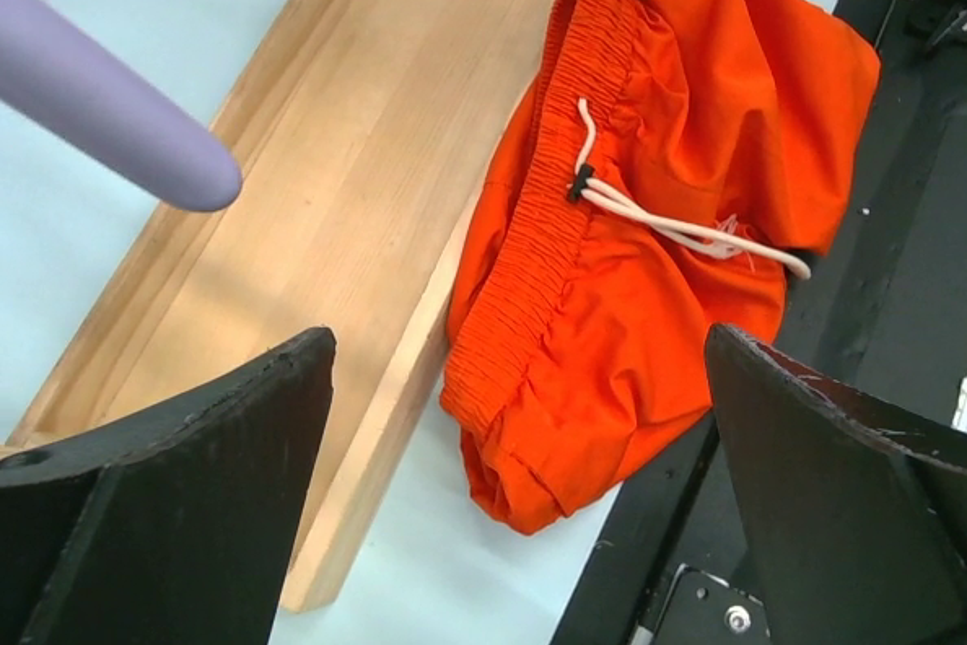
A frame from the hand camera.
Which half of the photo could be discarded by mistake without losing the white drawstring, right or left? left
If the image centre were the origin and the x-axis pointed left, would the white drawstring's x value be negative or positive? negative
